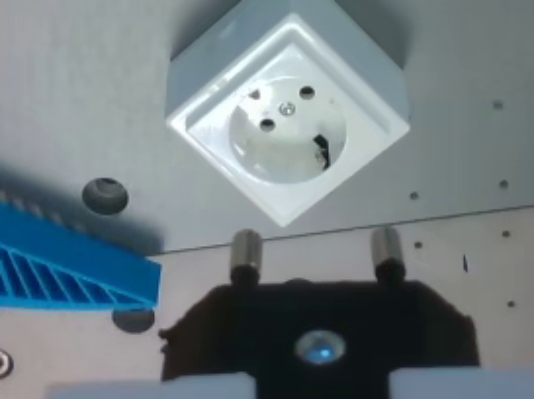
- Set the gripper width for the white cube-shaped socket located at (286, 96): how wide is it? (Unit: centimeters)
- 7.4 centimeters
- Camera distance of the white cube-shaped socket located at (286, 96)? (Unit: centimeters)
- 41.3 centimeters
